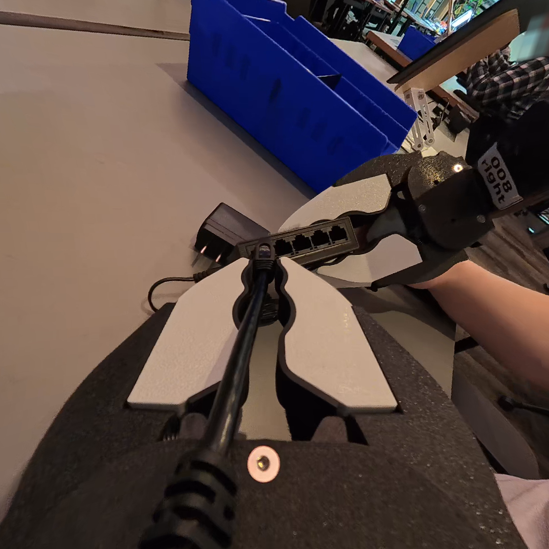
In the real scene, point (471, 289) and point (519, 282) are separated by 301.6 centimetres, point to point.
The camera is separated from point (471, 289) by 29.7 centimetres.
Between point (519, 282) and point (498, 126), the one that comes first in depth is point (498, 126).
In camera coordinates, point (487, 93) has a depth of 156.6 centimetres.
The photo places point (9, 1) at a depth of 28.7 centimetres.
